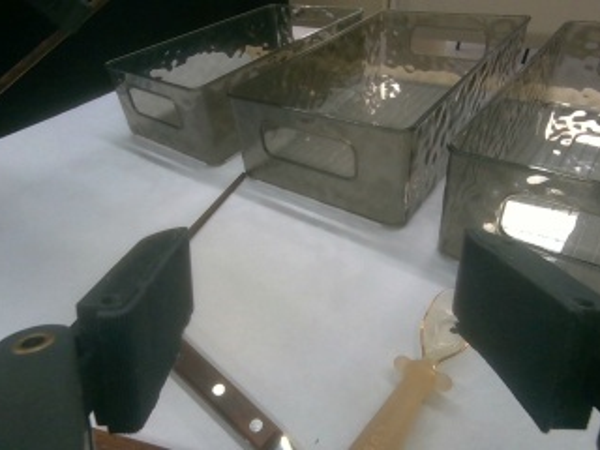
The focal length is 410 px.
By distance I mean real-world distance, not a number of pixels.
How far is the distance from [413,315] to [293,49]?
0.291 metres

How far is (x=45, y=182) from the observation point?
39.2 centimetres

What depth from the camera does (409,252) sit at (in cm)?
27.3

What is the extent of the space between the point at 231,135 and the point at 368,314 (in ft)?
0.728

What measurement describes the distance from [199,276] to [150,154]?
0.196 metres

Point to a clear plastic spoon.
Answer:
(415,375)

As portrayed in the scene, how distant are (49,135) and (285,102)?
1.018ft

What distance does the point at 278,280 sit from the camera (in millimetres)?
264

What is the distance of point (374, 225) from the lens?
0.296 meters

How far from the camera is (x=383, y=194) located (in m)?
0.283

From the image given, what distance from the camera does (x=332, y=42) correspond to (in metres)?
0.398

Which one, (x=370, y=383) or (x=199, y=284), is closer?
(x=370, y=383)

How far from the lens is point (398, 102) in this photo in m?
0.447

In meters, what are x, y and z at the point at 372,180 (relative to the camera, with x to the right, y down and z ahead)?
(0.049, -0.030, 0.282)

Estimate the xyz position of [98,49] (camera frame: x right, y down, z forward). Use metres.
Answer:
(-0.302, -0.263, 0.597)

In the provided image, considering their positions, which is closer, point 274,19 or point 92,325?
point 92,325

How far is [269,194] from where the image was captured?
33.9 cm

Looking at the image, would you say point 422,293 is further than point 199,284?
No
